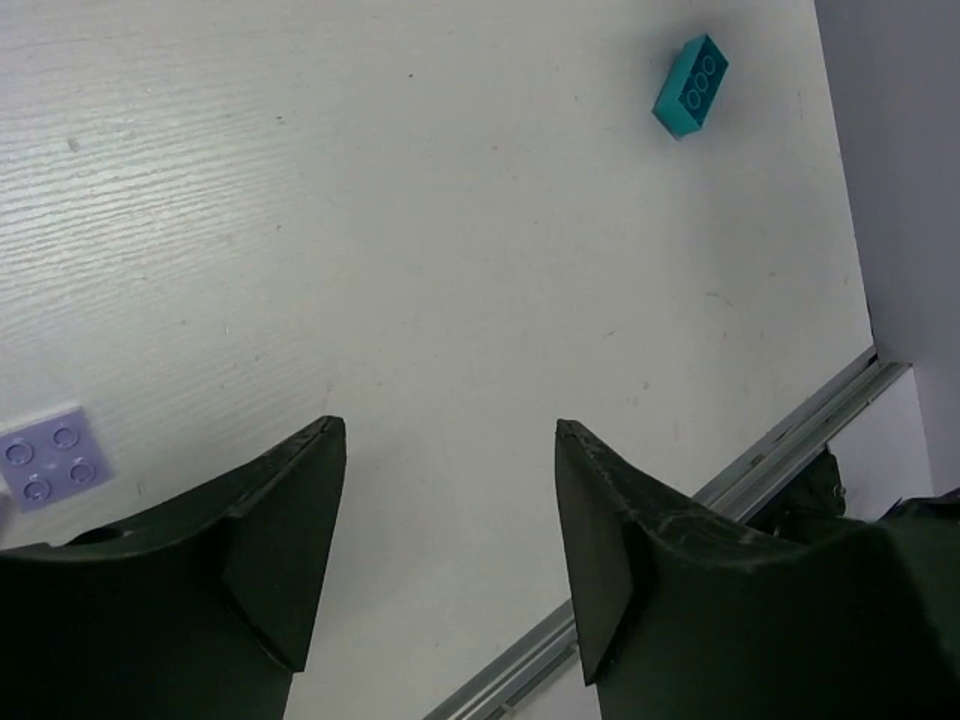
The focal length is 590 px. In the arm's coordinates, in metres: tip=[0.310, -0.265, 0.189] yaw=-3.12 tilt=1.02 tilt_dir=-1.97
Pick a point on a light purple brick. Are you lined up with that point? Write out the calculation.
Light purple brick: at (51, 458)
Where the gripper would land if lowered straight down: (269, 400)
Error right in the picture ≈ -0.089 m
Error up in the picture ≈ -0.020 m
Picture right, in the arm's axes = (cos(yaw), sin(yaw)) = (cos(-3.12), sin(-3.12)) = (-1.000, -0.022)
Picture up, in the arm's axes = (-sin(yaw), cos(yaw)) = (0.022, -1.000)
Move = error right × picture right + error up × picture up = -0.089 × (-1.000, -0.022) + (-0.020) × (0.022, -1.000) = (0.089, 0.022) m
Target = tip + move = (0.310, -0.265) + (0.089, 0.022) = (0.399, -0.243) m
Length of the move = √(0.089² + 0.022²) = 0.092 m
Lined up (within 0.02 m)? 0.092 ≥ 0.02, so no
